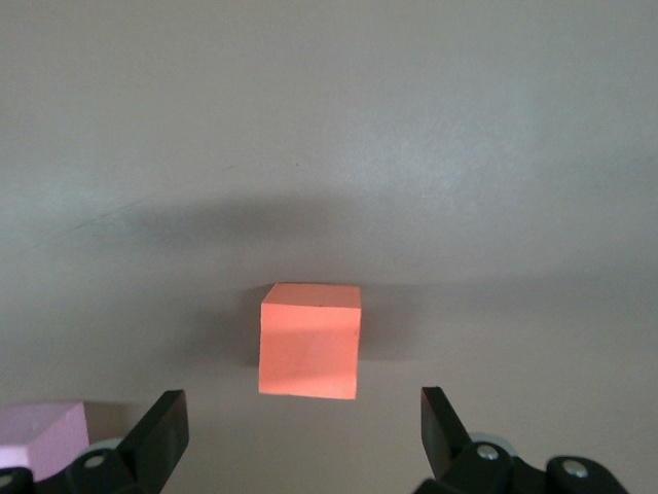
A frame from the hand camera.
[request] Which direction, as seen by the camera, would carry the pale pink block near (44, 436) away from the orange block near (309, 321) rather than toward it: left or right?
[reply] Left
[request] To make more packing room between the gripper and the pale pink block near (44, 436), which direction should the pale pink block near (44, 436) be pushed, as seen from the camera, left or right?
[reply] Left
